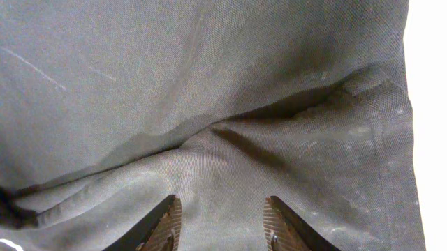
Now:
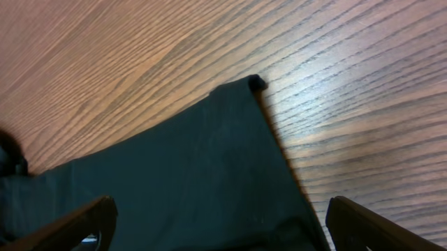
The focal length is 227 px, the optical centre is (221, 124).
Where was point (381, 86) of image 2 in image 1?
out of view
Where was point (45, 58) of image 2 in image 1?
out of view
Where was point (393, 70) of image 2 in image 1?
out of view
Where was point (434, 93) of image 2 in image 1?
out of view
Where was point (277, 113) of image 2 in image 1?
out of view
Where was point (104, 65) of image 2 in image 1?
out of view
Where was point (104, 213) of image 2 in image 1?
on the gripper
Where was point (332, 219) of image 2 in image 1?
on the gripper
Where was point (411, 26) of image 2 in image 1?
out of view
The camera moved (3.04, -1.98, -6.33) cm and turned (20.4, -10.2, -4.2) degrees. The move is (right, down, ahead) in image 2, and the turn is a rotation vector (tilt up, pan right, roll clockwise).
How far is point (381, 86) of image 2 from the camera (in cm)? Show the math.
Same point in image 1: out of view, so can't triangulate
Depth ~ 15.3 cm
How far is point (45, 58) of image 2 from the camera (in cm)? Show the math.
Same point in image 1: out of view, so can't triangulate
Depth ~ 31.6 cm
